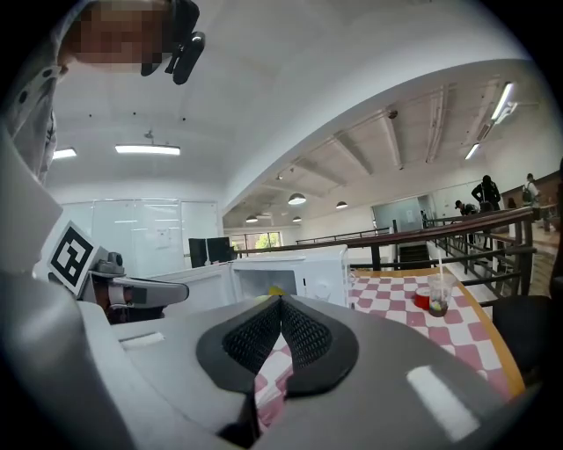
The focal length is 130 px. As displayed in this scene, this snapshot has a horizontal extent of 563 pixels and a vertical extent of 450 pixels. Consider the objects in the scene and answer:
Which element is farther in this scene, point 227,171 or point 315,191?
point 315,191

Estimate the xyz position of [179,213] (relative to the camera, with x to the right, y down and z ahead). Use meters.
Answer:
(-2.417, -0.330, 2.674)

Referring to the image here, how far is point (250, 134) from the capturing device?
7.303ft

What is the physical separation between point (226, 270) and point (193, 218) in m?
3.082

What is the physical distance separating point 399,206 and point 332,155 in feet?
9.619

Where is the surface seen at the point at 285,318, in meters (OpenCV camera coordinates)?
(0.002, 0.074, 0.095)

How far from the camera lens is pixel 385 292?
499 mm

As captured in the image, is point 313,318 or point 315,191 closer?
point 313,318

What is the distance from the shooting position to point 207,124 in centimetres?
215.3

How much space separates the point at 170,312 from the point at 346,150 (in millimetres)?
4438

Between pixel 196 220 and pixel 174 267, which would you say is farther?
pixel 196 220

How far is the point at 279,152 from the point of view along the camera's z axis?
1.641 meters

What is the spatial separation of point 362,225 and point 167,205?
5.941m

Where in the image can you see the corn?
(277, 289)

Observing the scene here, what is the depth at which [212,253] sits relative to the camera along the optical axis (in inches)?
69.08

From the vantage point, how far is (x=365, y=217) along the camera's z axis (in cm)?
438.3

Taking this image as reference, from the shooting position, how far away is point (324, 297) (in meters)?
0.290

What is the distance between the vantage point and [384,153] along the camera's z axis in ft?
10.777
